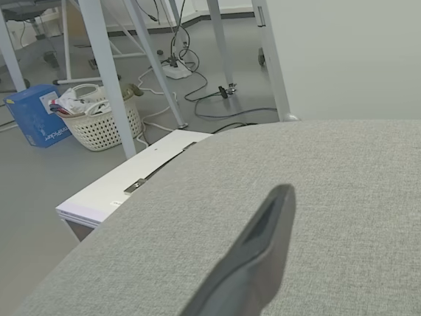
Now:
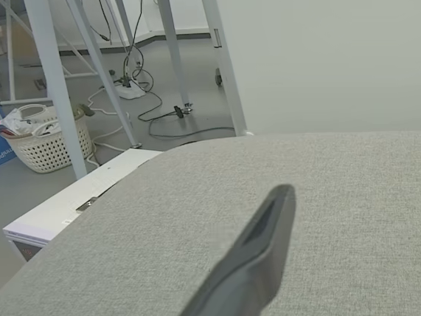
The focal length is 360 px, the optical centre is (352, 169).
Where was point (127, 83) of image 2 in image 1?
[175, 62]
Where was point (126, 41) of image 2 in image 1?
[173, 21]
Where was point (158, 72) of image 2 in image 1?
[204, 52]
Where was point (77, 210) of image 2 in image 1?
[125, 191]
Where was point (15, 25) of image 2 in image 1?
[69, 6]
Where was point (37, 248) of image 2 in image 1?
[88, 229]
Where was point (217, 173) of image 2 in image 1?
[261, 164]
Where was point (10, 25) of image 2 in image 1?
[65, 6]
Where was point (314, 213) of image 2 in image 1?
[368, 217]
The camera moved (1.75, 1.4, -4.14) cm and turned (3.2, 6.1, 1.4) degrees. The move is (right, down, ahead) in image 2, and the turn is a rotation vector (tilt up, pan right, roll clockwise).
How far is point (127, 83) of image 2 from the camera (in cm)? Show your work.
Same point in image 1: (175, 62)
Lens distortion: small
With the camera's turn undone = (175, 62) rotated by (-3.2, -6.1, -1.4) degrees = (125, 83)
Disparity in x = 125 − 127 = -2 px, too small to triangulate
Depth by eye ≈ 189.9 cm
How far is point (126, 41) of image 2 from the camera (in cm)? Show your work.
Same point in image 1: (173, 21)
Lens distortion: small
With the camera's turn undone = (173, 21) rotated by (-3.2, -6.1, -1.4) degrees = (123, 41)
Disparity in x = 123 − 126 = -3 px, too small to triangulate
Depth by eye ≈ 242.1 cm
